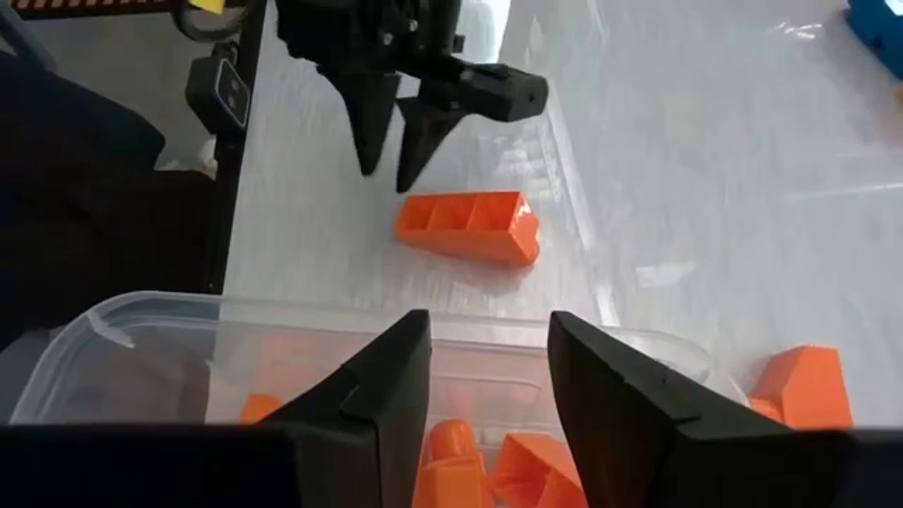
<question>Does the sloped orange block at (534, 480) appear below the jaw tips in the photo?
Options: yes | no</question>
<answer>yes</answer>
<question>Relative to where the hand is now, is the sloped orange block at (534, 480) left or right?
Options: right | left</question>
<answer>right</answer>
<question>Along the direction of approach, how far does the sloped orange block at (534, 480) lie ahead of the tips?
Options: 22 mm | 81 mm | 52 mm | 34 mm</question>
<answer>81 mm</answer>
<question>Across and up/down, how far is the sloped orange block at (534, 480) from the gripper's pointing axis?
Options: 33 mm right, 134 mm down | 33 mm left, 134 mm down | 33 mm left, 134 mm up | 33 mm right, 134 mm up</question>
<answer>33 mm right, 134 mm down</answer>
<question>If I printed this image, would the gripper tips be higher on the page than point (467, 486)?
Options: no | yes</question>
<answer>yes</answer>
